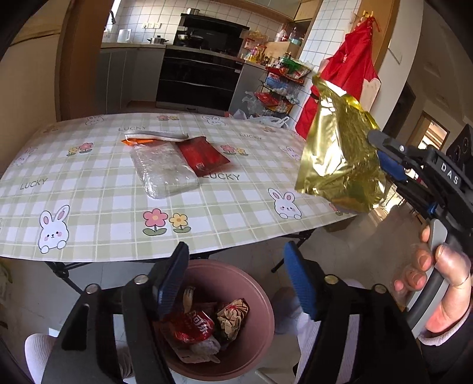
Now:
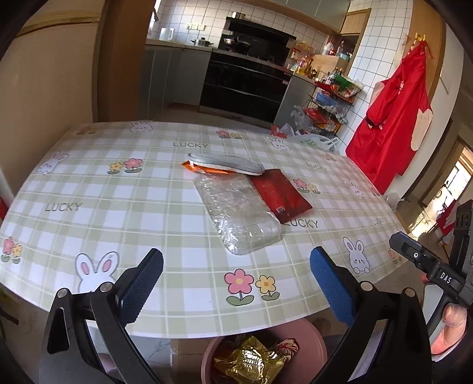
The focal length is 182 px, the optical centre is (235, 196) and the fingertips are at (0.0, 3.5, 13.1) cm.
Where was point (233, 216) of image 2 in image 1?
[155, 171]
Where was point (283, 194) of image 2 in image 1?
[203, 153]
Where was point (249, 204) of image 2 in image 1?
[170, 162]
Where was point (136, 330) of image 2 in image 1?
[74, 258]
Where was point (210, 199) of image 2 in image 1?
[139, 161]
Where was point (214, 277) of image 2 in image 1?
[135, 215]
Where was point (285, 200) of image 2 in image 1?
[204, 157]
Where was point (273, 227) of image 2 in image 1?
[189, 177]
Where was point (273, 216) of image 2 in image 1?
[190, 169]
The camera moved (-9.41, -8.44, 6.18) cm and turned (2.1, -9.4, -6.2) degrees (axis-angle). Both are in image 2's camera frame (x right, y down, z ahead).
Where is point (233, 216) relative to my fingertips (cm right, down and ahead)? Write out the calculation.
Match in image 1: (155, 171)
Lens distortion: too large to triangulate
Depth ≈ 30.2 cm
Right of the camera = (x - centre x) × depth / focal length = (233 - 235) × 30.2 / 182 = -0.3 cm
Down from the camera = (y - centre y) × depth / focal length = (216 - 196) × 30.2 / 182 = 3.3 cm
Offset = (right, down, depth) - fingertips = (-0.3, 3.3, 30.2) - (0.0, 3.5, 13.1) = (-0.3, -0.2, 17.1) cm
Between the fingers? no
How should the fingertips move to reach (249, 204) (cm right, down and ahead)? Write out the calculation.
Match in image 1: (170, 162)
Lens distortion: too large to triangulate
Depth ≈ 31.8 cm
Right of the camera = (x - centre x) × depth / focal length = (249 - 235) × 31.8 / 182 = 2.4 cm
Down from the camera = (y - centre y) × depth / focal length = (204 - 196) × 31.8 / 182 = 1.4 cm
Offset = (right, down, depth) - fingertips = (2.4, 1.4, 31.8) - (0.0, 3.5, 13.1) = (2.4, -2.1, 18.7) cm
Between the fingers? no
